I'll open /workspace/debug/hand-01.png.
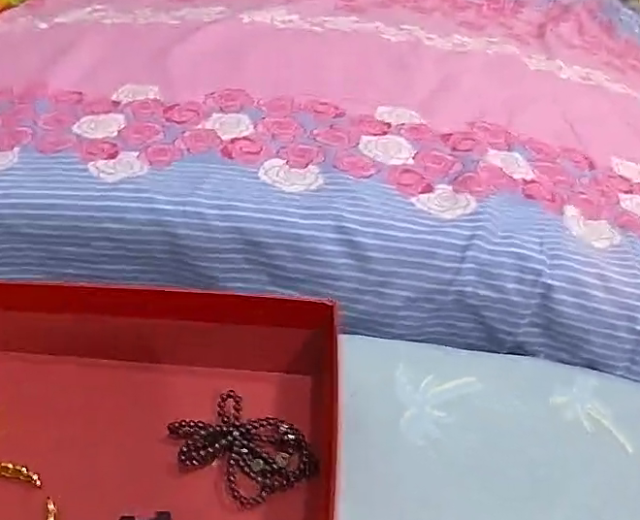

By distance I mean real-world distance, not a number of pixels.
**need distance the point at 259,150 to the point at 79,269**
Close to 13.5cm.

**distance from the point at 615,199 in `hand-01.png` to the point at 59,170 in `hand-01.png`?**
37.4cm or so.

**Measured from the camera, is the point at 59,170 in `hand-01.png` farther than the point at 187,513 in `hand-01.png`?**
yes

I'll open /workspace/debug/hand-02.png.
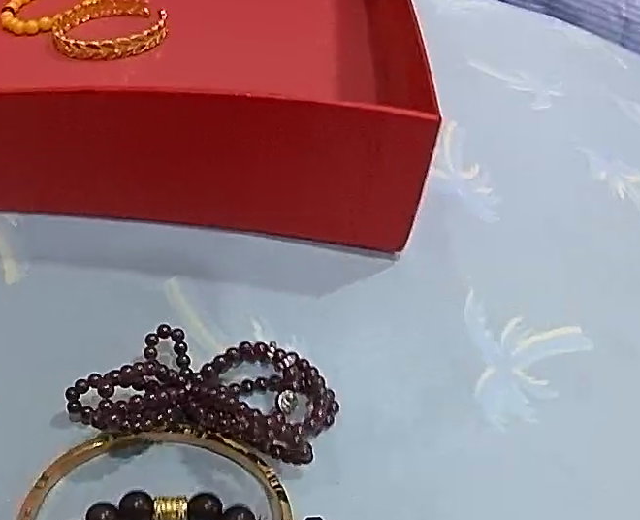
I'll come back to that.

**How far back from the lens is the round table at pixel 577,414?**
15.9cm, roughly.

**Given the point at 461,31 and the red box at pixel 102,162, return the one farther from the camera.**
The point at 461,31 is farther.

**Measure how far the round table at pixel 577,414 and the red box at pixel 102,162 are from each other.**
Roughly 15.3cm.

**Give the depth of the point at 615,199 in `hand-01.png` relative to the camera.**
Its depth is about 39.4cm.

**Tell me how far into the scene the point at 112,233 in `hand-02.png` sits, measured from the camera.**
It's about 17.9cm away.

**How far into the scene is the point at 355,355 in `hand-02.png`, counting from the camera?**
Roughly 16.1cm.

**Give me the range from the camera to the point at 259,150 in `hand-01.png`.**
Depth: 37.9cm.

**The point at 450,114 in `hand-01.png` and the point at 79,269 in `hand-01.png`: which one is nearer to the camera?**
The closer one is the point at 79,269 in `hand-01.png`.

